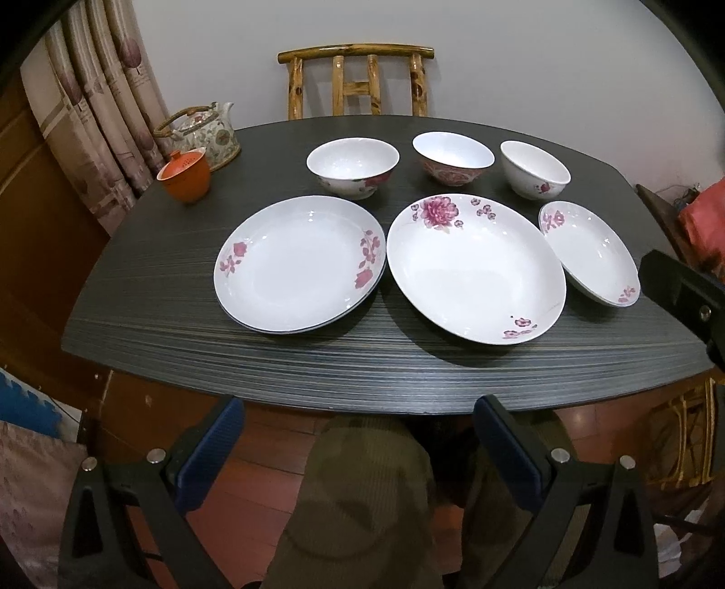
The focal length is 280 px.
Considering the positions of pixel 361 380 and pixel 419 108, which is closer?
pixel 361 380

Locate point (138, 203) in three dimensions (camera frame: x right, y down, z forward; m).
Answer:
(-0.462, -0.232, 0.417)

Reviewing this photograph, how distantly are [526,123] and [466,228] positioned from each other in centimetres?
68.1

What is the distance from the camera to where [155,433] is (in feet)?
2.221

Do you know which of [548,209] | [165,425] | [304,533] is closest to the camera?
[304,533]

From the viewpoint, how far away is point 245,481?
2.045ft

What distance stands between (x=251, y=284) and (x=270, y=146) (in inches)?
13.98

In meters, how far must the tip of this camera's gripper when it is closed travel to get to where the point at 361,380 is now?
0.093

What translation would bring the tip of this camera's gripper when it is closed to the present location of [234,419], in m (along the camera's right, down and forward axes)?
(-0.046, 0.005, -0.039)

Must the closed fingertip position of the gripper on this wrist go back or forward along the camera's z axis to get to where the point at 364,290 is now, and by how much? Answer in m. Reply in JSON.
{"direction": "forward", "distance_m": 0.102}

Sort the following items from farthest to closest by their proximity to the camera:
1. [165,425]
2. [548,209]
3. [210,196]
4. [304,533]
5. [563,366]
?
[165,425] → [210,196] → [548,209] → [563,366] → [304,533]

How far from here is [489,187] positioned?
0.349 metres

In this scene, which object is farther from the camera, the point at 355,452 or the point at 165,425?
the point at 165,425

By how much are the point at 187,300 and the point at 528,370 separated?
358 millimetres

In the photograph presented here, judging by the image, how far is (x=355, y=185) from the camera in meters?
0.288

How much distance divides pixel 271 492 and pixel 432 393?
64.8 centimetres

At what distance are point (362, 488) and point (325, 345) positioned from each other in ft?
0.420

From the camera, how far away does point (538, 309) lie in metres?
0.226

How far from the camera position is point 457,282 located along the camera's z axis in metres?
0.260

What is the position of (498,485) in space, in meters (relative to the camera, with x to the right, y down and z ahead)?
(0.136, 0.166, 0.206)

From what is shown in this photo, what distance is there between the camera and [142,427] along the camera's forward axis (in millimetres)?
684

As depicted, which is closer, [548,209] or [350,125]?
[548,209]

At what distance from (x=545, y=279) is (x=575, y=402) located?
127 millimetres

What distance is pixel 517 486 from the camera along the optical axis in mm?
63

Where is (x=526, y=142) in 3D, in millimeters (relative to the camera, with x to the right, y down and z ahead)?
(380, -384, 452)

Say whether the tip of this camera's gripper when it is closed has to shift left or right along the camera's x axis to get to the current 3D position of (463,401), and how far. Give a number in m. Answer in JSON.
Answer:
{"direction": "right", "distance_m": 0.086}

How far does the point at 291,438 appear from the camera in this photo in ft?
2.256
